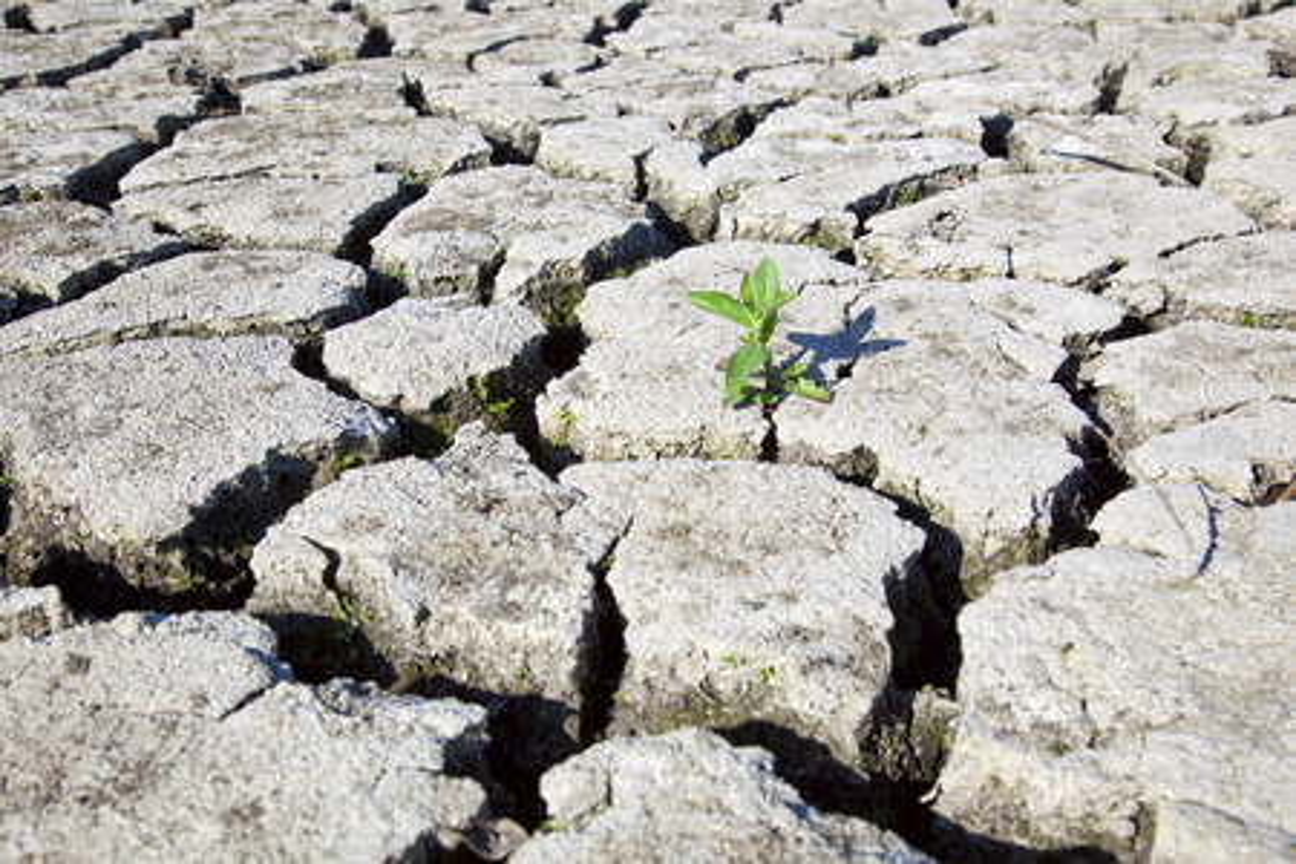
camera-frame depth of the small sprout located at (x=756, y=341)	775 millimeters
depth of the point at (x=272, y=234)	963 millimeters
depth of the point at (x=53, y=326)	846 millimeters
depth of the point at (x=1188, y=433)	749 millimeters
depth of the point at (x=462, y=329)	832 millimeters
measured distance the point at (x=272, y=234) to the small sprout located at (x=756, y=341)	368 millimeters
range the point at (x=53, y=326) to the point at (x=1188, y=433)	632 millimeters
